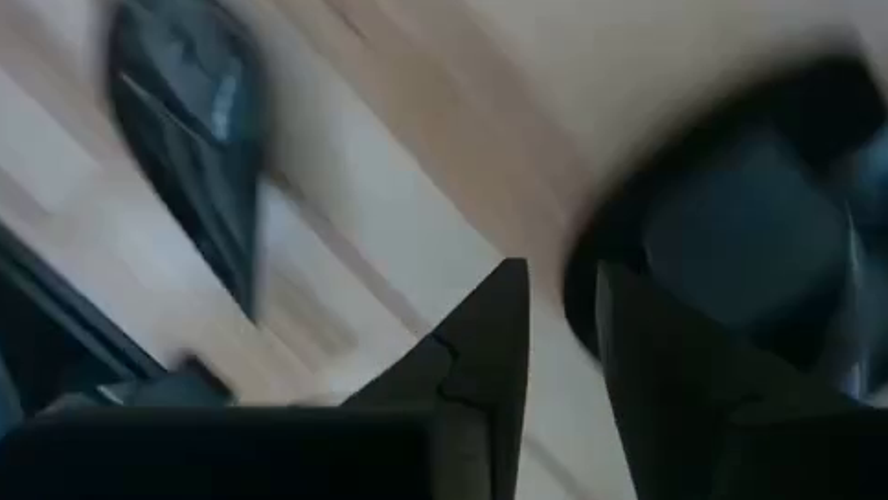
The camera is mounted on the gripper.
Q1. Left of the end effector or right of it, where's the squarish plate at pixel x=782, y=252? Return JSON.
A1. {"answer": "right"}

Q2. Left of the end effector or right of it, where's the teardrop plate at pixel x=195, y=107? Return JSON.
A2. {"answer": "left"}

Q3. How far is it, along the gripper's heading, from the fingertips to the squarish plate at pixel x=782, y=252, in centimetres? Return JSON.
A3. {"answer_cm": 3.0}

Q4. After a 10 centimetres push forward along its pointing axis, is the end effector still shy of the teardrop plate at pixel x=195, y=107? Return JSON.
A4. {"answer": false}

